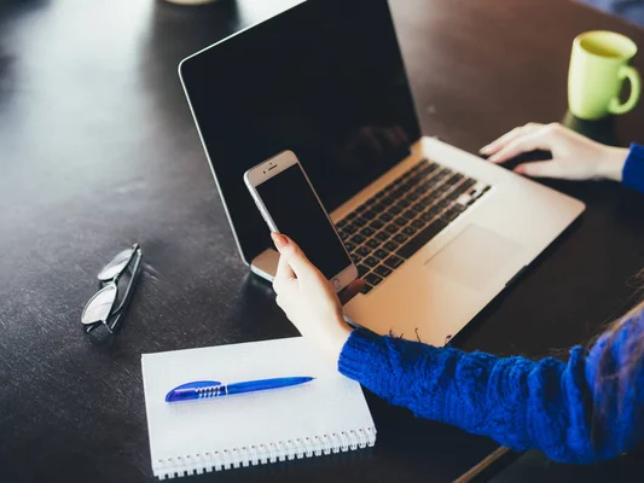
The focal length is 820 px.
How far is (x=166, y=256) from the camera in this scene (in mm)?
1072

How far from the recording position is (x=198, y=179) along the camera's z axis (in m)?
1.20

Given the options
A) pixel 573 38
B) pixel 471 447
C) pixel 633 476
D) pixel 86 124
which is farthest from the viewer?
pixel 573 38

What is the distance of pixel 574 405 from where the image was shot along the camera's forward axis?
0.83 m

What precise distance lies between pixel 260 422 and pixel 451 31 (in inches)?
39.4

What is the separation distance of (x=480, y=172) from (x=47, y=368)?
0.68m

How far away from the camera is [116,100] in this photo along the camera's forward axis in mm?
1359

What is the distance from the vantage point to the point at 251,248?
1048 mm

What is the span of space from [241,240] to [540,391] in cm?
41

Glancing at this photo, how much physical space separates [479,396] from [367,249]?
11.5 inches

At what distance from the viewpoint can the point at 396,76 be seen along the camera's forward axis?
4.06 feet

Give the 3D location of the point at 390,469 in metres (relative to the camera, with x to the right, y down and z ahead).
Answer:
(0.07, 0.23, 0.83)

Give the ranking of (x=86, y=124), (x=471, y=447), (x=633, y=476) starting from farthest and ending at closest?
(x=86, y=124)
(x=633, y=476)
(x=471, y=447)

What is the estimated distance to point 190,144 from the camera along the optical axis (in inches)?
49.8

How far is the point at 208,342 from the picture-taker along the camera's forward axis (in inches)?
37.6

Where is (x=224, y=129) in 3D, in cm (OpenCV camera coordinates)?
(-12, -14, 100)

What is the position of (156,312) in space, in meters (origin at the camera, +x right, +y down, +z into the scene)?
(-0.20, 0.08, 0.99)

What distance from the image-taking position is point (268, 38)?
1055mm

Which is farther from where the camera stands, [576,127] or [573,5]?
[573,5]

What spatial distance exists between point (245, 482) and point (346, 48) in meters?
0.63

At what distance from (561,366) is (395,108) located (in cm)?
51

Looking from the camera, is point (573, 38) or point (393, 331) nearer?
point (393, 331)

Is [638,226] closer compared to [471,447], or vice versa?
[471,447]
